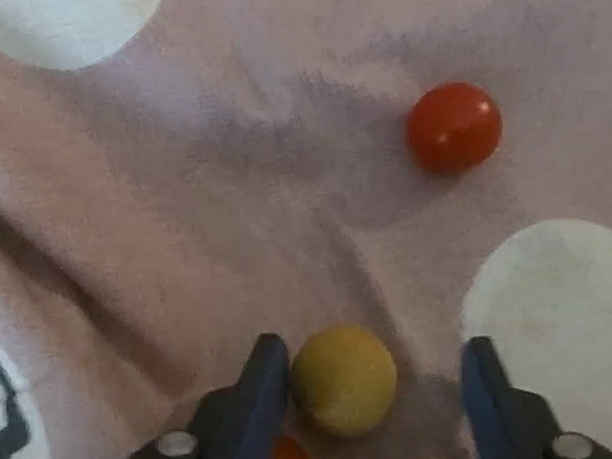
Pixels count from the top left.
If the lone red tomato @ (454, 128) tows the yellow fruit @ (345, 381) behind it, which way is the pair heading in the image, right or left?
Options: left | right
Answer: right
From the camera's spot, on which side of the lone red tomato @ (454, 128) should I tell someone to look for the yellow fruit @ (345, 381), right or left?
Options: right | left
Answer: left
